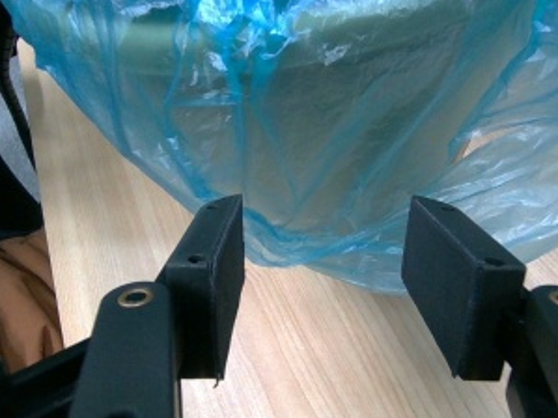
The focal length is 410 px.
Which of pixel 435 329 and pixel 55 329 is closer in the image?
pixel 435 329

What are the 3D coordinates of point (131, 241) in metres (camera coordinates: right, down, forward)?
(-0.114, 0.025, 0.315)

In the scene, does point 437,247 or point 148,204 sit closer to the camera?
point 437,247

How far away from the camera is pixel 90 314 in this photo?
0.956 ft

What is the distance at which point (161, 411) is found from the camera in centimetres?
4.8

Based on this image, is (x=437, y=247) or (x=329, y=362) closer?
(x=437, y=247)

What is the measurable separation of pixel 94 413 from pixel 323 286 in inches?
8.81

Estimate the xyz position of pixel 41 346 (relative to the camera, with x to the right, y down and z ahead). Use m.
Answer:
(-0.177, 0.102, 0.303)

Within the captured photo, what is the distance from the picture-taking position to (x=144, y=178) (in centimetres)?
34.4

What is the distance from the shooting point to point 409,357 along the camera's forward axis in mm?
232

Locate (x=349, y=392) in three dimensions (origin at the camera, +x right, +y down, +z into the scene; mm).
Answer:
(40, 104, 229)

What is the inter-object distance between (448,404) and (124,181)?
0.29 m

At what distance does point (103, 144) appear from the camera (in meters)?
0.38

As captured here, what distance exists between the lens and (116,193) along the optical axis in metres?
0.34

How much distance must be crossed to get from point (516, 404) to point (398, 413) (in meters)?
0.17

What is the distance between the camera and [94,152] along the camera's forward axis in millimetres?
374

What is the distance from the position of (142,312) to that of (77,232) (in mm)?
302

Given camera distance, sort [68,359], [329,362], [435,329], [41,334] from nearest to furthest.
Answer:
1. [68,359]
2. [435,329]
3. [329,362]
4. [41,334]

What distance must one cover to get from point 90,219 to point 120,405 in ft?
1.04

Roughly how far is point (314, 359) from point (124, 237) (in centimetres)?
17.5

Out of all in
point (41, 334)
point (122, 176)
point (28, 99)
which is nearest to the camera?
point (41, 334)

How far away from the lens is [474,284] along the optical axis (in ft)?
0.23

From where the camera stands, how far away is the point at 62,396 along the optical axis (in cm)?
6.3
